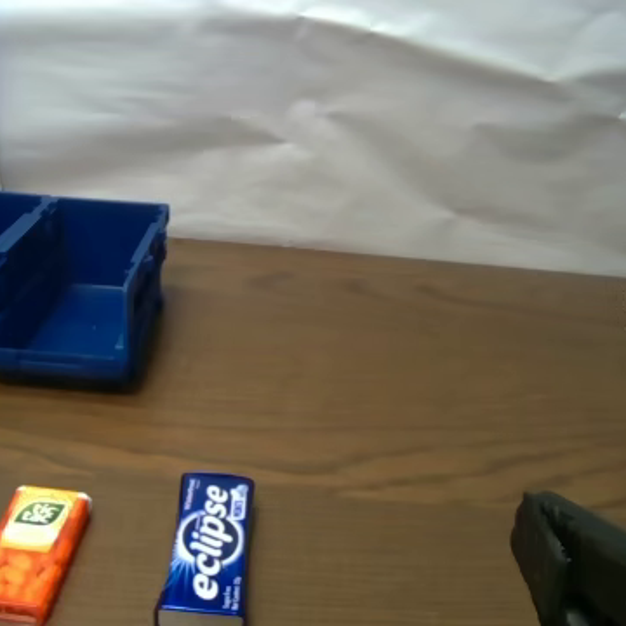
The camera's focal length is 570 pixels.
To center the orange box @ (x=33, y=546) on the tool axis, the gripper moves 4.1 inches to the left and 5.5 inches down.
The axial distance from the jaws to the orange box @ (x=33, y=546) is 4.1 inches.
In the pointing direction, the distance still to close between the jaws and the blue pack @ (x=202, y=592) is 3.3 inches.
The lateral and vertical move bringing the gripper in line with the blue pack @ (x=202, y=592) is 1.0 inches to the left and 5.7 inches down.
